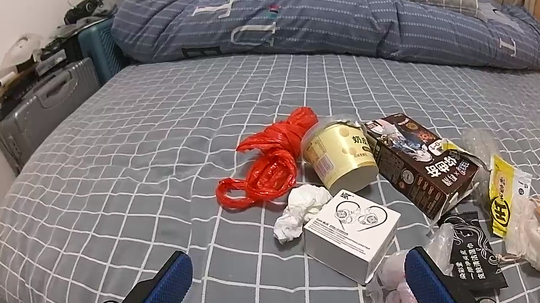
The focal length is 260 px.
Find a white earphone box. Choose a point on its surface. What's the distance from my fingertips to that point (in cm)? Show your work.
Where the fingertips would meet: pixel (296, 250), depth ~ 13.1 cm
White earphone box: pixel (351, 232), depth ~ 23.1 cm
Ahead = object depth - fingertip depth = 23.1 - 13.1 = 10.0 cm
Right of the fingertips ~ 4.9 cm
Down from the fingertips ~ 1.0 cm
Total distance = sqrt(ahead**2 + right**2 + down**2) = sqrt(10.0**2 + 4.9**2 + 1.0**2) = 11.2 cm
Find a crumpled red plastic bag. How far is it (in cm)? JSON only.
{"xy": [272, 168], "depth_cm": 31.0}
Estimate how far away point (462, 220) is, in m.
0.272
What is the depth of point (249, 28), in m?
0.727
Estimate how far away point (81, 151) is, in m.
0.414
